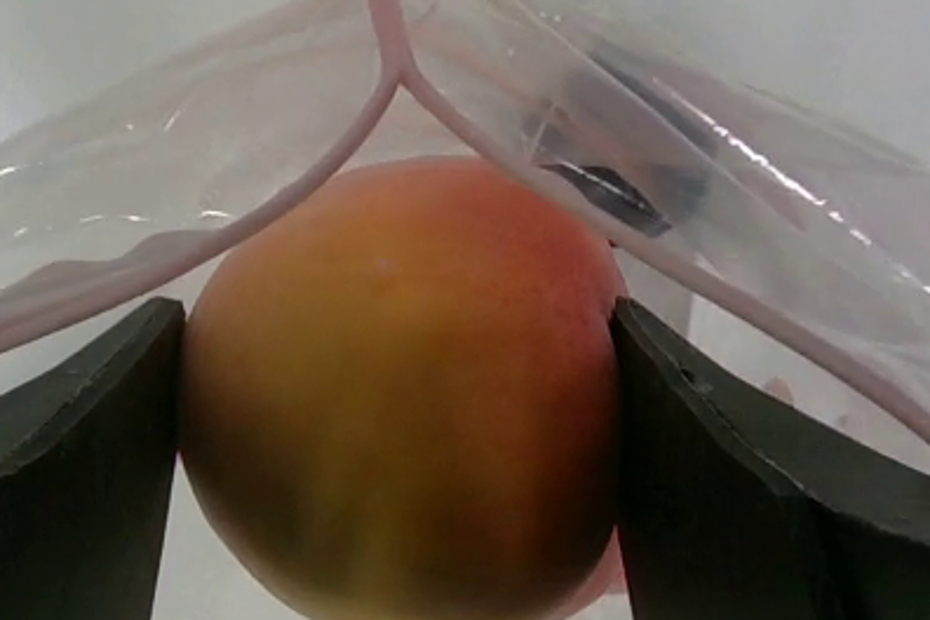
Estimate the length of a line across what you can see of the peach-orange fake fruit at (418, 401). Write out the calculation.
Real span: about 6.2 cm
Edge pixels: (181, 392), (615, 410)
Apparent span = sqrt((615 - 181)^2 + (410 - 392)^2) = 434 px
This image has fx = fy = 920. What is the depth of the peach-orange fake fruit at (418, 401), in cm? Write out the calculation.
Distance = focal length * real span / apparent span = 920 * 6.2 / 434 = 13.1 cm
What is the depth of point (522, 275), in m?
0.128
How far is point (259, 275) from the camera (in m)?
0.132
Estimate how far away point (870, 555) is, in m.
0.062
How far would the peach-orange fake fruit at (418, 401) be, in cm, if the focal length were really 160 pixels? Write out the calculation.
Distance = focal length * real span / apparent span = 160 * 6.2 / 434 = 2.3 cm
